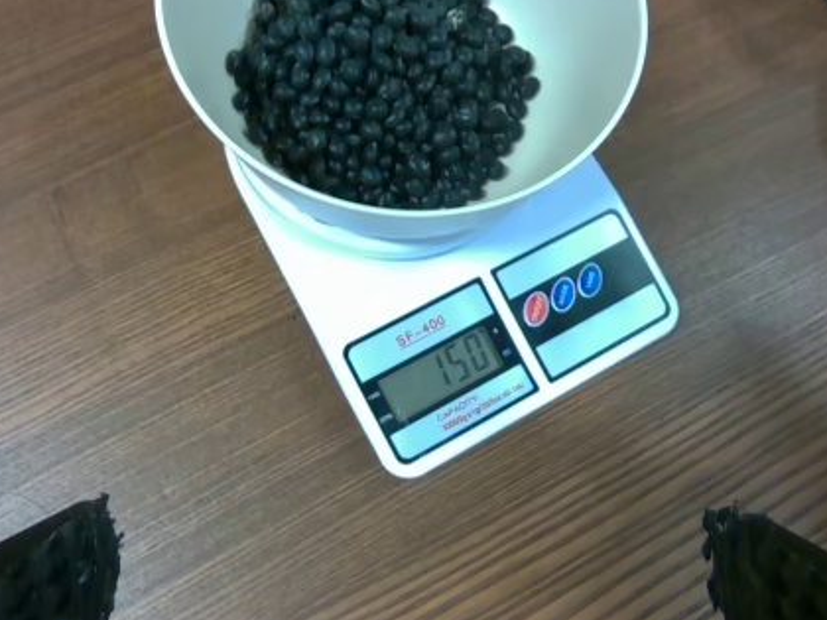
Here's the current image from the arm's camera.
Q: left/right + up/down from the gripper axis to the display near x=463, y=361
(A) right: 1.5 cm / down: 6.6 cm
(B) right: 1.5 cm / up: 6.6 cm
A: A
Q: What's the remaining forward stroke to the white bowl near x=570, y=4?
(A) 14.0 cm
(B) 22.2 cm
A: B
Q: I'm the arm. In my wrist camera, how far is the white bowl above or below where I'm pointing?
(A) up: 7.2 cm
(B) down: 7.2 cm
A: A
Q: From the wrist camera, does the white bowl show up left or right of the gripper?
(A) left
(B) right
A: B
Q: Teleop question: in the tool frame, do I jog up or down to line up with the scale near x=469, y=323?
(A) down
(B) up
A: A
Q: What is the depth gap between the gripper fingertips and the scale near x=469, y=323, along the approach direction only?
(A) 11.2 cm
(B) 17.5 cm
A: B
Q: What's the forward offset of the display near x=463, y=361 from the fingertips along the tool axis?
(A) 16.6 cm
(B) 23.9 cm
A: A
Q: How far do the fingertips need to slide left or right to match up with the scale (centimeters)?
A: Right: 1.8 cm.
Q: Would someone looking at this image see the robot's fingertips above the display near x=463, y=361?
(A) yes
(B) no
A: B
